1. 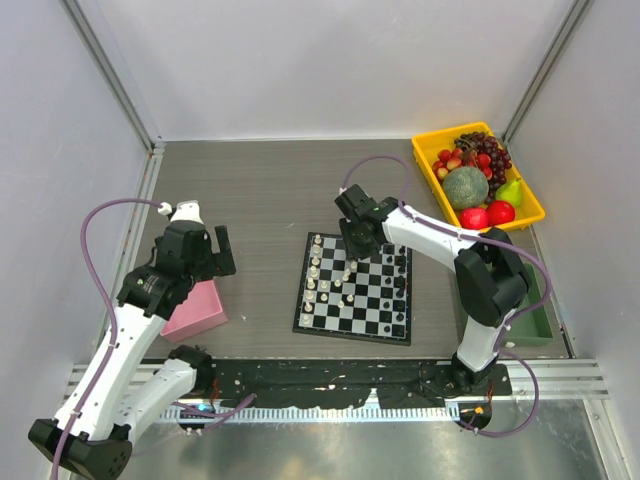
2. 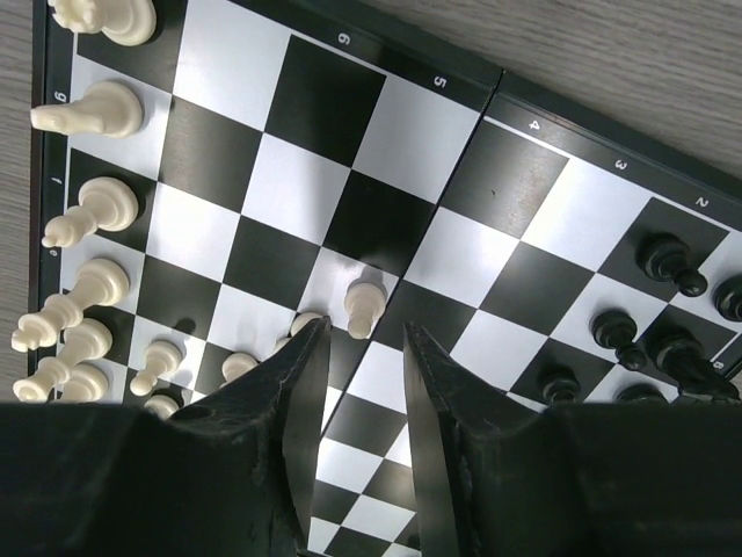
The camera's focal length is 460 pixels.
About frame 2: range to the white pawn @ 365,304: 17.5 cm
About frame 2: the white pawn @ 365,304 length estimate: 2.2 cm
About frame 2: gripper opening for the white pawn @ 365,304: 1.5 cm
